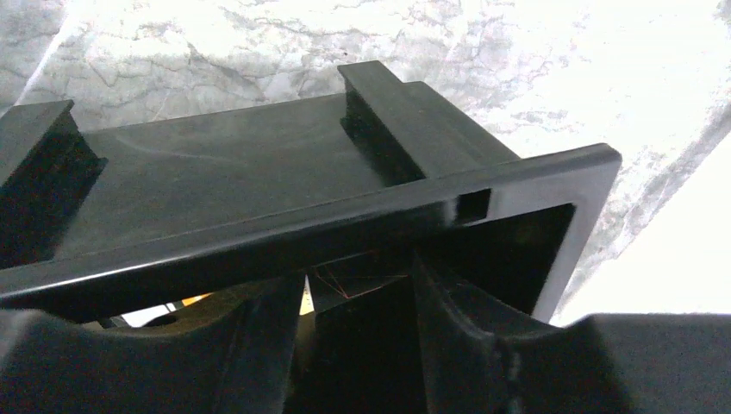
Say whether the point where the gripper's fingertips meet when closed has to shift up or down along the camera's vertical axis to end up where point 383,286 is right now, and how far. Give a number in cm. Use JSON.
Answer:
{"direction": "down", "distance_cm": 2.0}

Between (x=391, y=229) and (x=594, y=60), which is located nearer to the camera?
(x=391, y=229)

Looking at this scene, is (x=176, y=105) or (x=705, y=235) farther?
(x=705, y=235)

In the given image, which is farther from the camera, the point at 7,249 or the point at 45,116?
the point at 45,116

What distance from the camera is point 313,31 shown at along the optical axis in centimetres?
15.2

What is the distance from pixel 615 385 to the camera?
0.102 ft

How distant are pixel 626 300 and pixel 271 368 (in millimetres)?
256

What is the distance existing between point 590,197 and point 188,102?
0.142 meters

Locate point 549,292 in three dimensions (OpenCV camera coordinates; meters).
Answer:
(0.048, 0.024, 0.102)

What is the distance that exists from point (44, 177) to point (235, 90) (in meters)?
0.075

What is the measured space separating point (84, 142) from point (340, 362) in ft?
0.437

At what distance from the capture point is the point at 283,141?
111 millimetres

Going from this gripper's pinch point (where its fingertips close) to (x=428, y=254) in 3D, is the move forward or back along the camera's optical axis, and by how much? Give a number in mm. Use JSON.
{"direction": "back", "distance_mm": 18}

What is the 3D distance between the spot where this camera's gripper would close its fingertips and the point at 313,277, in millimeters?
30

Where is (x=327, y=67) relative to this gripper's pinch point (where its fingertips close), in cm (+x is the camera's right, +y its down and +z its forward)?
(-1.3, -7.7, 0.8)

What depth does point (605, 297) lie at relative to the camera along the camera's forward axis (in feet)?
0.815

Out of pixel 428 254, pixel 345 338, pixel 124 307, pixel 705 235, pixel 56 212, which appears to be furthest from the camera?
pixel 705 235

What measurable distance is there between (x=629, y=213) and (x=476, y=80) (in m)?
0.140

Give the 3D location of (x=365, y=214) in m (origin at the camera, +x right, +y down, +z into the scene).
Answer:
(-0.001, 0.002, 0.070)

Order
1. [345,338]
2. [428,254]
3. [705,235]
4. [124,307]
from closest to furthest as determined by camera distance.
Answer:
1. [124,307]
2. [428,254]
3. [345,338]
4. [705,235]

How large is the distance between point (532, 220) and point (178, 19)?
141 mm

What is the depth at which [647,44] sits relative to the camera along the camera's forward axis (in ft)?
0.653

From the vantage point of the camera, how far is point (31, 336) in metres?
0.034

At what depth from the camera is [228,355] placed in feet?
0.235

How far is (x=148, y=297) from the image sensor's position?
0.065m

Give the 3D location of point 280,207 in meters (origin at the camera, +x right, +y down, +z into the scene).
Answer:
(-0.021, 0.000, 0.086)

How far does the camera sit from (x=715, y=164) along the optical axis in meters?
0.240
